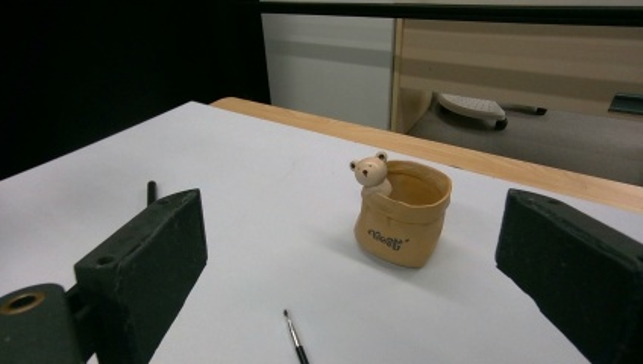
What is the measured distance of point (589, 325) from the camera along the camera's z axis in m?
0.07

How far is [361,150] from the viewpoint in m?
0.49

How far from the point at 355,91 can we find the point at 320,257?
1.42 metres

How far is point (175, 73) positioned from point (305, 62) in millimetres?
635

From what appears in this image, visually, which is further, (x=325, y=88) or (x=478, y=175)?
(x=325, y=88)

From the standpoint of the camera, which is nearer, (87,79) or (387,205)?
(387,205)

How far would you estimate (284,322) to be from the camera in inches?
10.66

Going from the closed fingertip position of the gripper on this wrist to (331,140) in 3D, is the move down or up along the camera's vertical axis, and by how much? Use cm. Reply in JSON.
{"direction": "up", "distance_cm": 7.6}

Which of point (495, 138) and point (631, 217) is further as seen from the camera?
point (495, 138)

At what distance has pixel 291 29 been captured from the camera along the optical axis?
1.65 m

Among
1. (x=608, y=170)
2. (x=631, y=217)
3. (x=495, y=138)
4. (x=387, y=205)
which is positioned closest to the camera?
(x=387, y=205)

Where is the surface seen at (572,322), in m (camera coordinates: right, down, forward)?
(0.056, 0.031, 0.072)

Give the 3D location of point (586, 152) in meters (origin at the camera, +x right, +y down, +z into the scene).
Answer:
(1.227, -0.141, 1.505)

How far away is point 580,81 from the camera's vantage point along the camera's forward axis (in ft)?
3.70

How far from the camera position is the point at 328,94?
1.72m

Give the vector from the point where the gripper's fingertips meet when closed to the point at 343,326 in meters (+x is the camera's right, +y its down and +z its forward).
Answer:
(0.010, 0.107, 0.152)

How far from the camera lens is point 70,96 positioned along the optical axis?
1141 millimetres

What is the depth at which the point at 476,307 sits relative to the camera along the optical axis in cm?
27.1

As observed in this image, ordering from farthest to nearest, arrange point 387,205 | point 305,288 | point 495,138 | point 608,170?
point 495,138, point 608,170, point 305,288, point 387,205

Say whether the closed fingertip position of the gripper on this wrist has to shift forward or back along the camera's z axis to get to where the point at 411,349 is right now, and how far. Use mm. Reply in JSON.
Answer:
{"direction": "forward", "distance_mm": 133}

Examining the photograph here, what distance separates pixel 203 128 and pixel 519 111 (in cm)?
191.6

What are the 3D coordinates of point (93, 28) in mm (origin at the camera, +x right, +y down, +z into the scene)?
(-800, -546, 1151)

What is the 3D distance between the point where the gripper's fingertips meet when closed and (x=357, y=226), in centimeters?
21.9

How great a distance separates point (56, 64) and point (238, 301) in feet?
4.05

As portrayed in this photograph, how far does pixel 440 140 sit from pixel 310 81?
745mm

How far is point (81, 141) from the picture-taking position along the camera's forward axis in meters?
1.21

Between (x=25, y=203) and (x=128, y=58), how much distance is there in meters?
1.05
